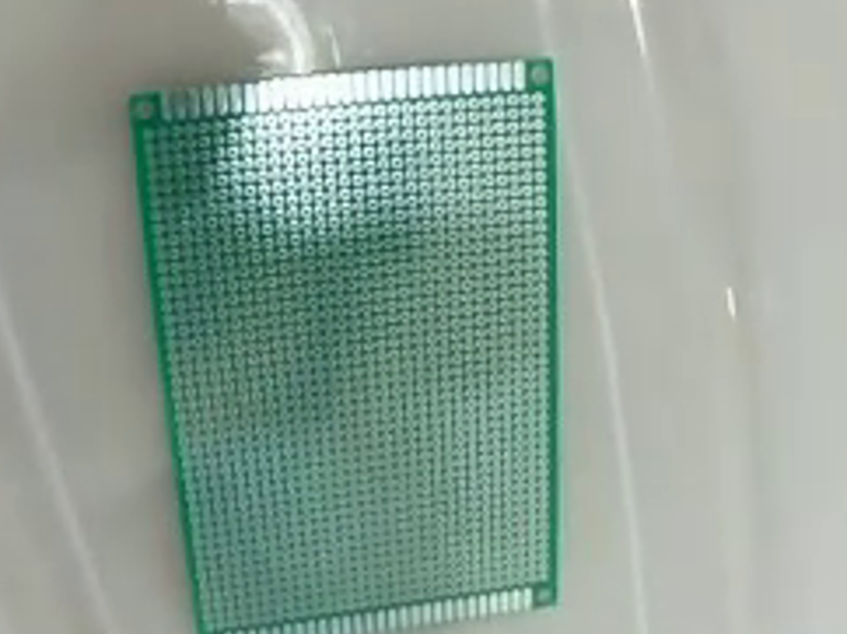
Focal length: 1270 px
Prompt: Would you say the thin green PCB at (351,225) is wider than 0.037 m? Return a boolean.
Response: True

